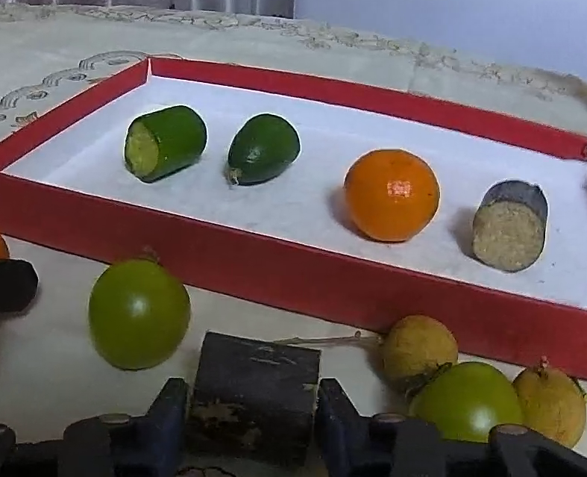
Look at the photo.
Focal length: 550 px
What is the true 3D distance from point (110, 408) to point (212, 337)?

0.044 m

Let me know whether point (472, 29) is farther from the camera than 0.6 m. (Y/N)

Y

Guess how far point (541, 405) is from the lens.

0.154 m

